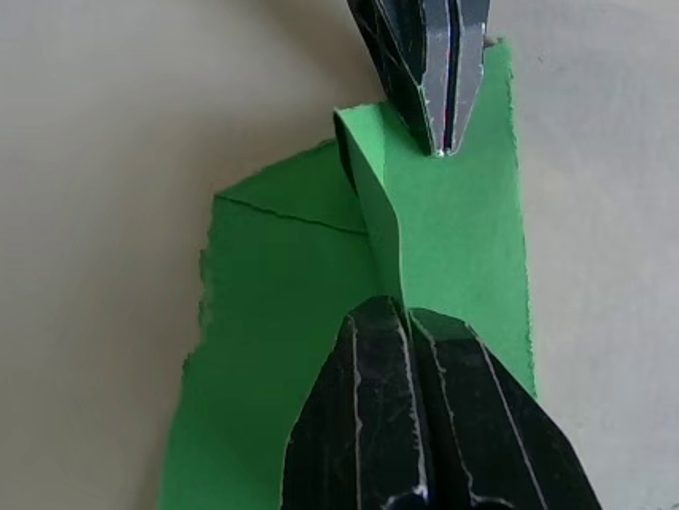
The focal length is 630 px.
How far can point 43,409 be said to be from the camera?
0.105 m

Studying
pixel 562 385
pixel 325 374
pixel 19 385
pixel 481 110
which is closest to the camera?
pixel 325 374

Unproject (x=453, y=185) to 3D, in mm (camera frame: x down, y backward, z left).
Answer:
(-16, -144, -27)

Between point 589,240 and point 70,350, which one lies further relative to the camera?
point 589,240

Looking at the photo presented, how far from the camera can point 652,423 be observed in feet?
0.430

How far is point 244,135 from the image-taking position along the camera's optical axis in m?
0.136

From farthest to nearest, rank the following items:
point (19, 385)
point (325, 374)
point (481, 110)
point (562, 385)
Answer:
point (481, 110)
point (562, 385)
point (19, 385)
point (325, 374)

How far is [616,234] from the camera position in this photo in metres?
0.150

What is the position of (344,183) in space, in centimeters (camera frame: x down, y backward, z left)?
(-1.6, -13.8, -0.1)

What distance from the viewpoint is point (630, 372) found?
0.135 meters

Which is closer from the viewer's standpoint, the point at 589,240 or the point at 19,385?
the point at 19,385

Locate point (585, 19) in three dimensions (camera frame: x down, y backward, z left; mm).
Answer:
(-71, -183, -74)

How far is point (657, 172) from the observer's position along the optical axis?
6.38 inches

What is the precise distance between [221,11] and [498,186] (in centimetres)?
7.9

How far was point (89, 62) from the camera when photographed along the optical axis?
0.446 ft

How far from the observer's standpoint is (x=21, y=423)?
0.103m

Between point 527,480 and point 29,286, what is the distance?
91 millimetres

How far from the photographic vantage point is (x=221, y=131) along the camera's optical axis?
13.6 centimetres

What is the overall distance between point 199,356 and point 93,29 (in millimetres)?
80

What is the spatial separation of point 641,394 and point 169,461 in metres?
0.099

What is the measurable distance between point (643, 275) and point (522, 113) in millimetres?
50

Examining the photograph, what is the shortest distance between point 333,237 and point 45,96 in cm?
6.6
